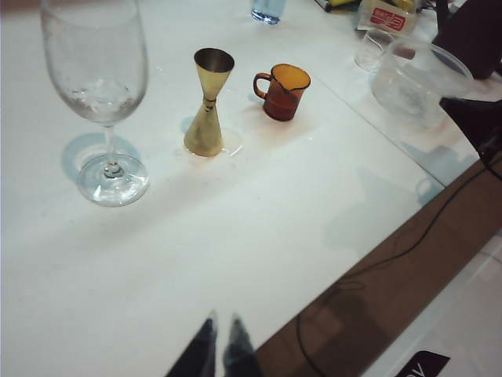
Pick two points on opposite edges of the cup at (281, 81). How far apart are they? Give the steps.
Physical span ~ 7.6 cm
Edge pixels: (266, 112), (290, 64)
Span in pixels = sqrt((290 - 266)**2 + (112 - 64)**2) = 54 px
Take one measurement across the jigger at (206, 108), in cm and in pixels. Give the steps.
Physical span ~ 13.0 cm
Edge pixels: (200, 155), (215, 49)
Span in pixels = sqrt((215 - 200)**2 + (155 - 49)**2) = 107 px
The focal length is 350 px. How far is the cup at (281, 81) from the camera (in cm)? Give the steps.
Distance from the camera = focal length * physical span / span in pixels = 350 * 7.6 / 54 = 49.3 cm
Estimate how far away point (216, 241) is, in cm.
38.7
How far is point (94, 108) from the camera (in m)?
0.29
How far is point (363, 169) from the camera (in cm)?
51.3
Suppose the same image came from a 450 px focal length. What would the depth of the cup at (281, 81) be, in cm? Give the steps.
Distance from the camera = focal length * physical span / span in pixels = 450 * 7.6 / 54 = 63.3 cm
